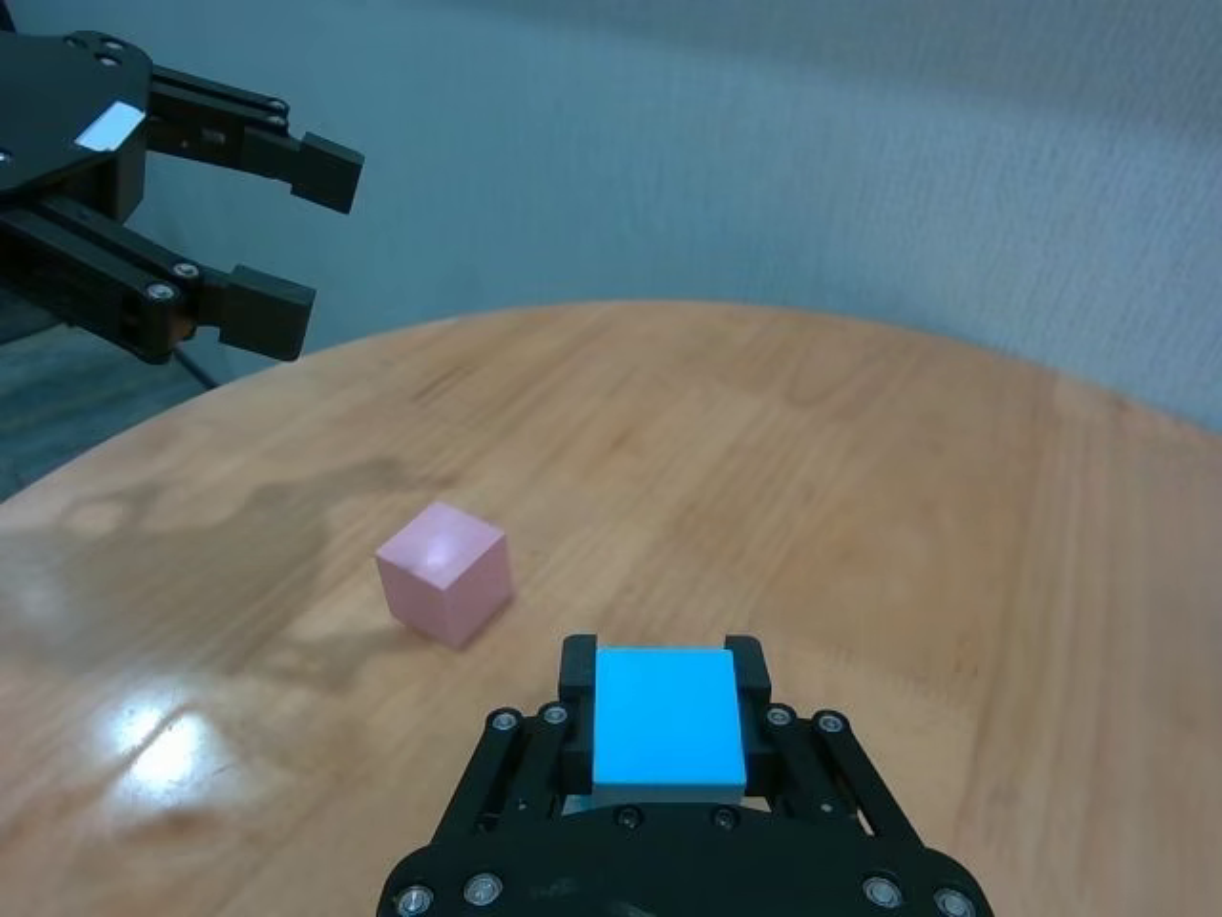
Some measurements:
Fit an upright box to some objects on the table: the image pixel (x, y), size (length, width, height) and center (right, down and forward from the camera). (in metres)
pink cube: [445, 574]; [0.031, 0.031, 0.030]; [-0.054, 0.041, 0.249] m

